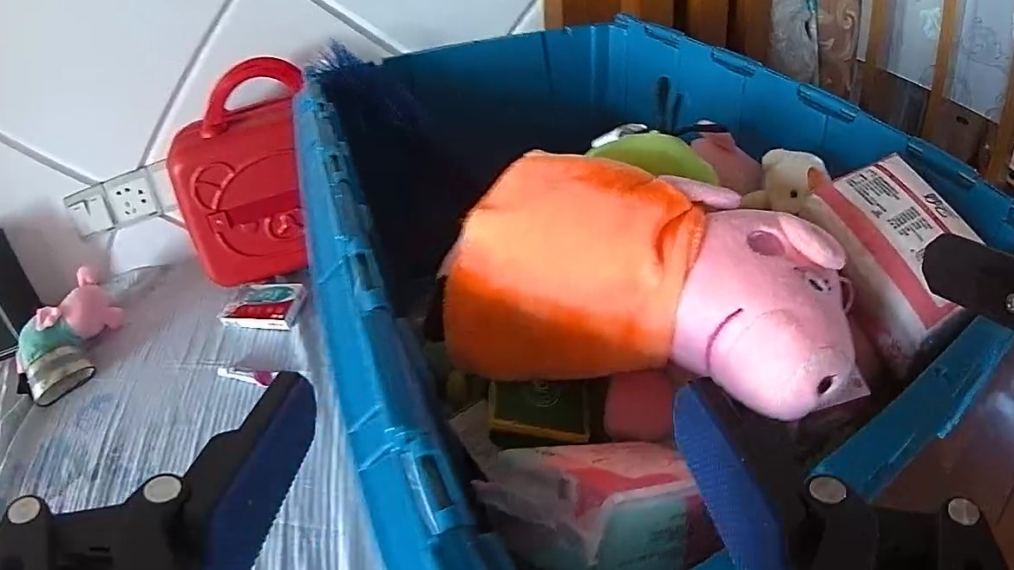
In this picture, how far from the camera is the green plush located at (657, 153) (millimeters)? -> ~299 millimeters.
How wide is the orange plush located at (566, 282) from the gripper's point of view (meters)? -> ~0.097 meters.
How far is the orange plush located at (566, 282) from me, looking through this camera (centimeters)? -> ~21.6 centimeters.
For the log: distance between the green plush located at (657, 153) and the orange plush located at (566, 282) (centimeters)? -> ~12.6 centimeters.
